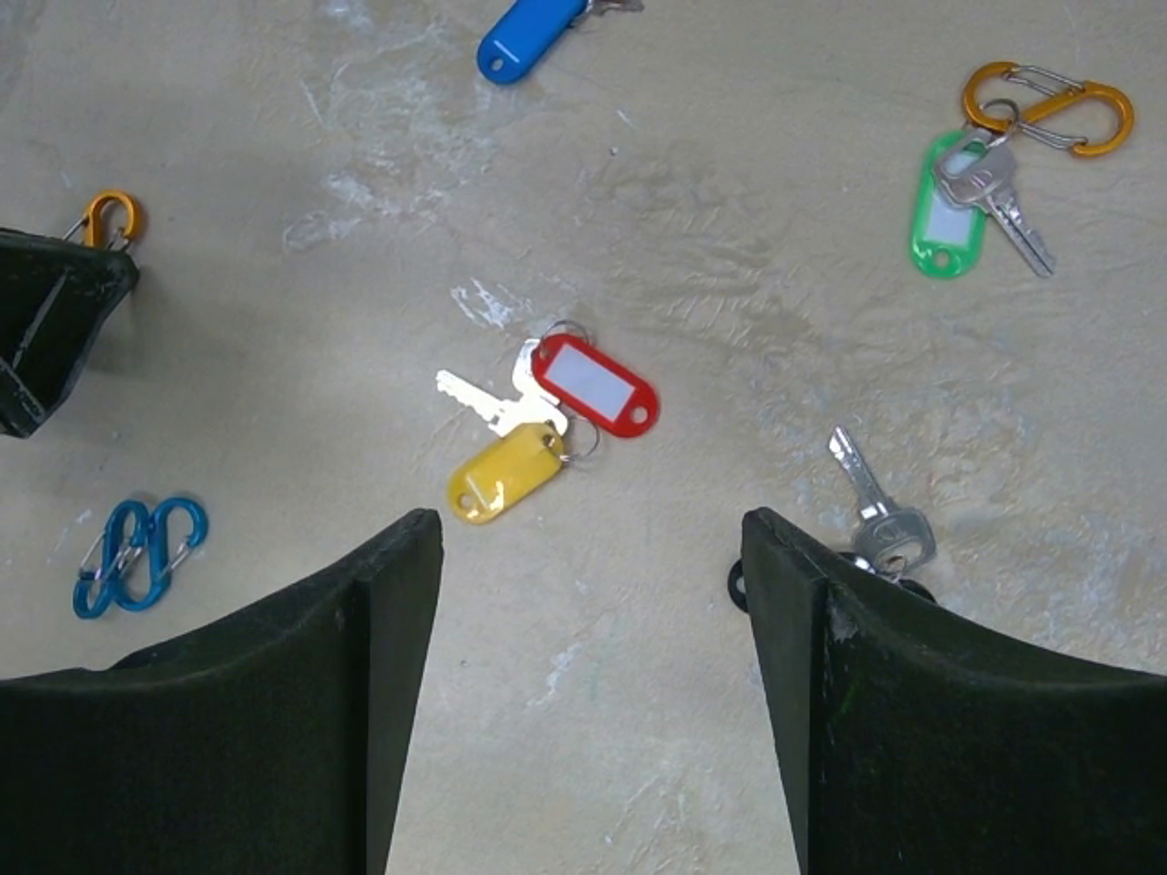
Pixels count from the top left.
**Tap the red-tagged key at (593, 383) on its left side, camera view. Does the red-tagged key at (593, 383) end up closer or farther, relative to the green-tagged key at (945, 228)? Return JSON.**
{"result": "closer"}

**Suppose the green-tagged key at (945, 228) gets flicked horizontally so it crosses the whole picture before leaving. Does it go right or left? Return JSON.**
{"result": "left"}

